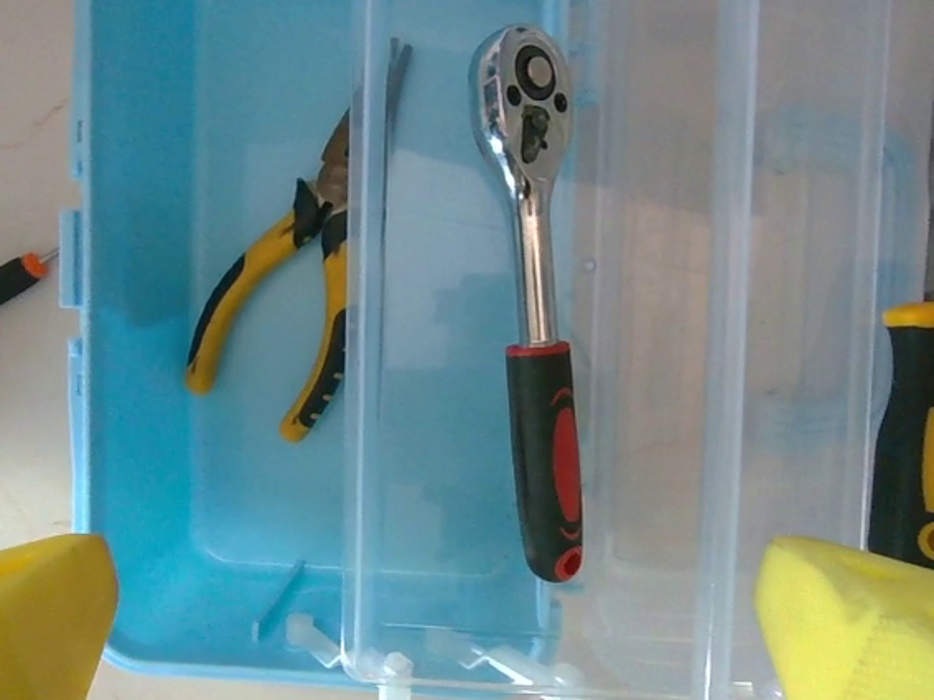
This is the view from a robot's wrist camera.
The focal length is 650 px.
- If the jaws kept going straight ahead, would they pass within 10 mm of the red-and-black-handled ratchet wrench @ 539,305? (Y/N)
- N
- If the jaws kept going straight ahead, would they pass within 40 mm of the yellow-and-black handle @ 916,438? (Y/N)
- N
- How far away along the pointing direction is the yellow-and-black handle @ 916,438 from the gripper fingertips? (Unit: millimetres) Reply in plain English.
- Only counting the approach direction, the yellow-and-black handle @ 916,438 is forward of the fingertip plane by 47 mm.
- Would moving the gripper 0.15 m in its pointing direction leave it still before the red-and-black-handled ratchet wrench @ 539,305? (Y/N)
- N
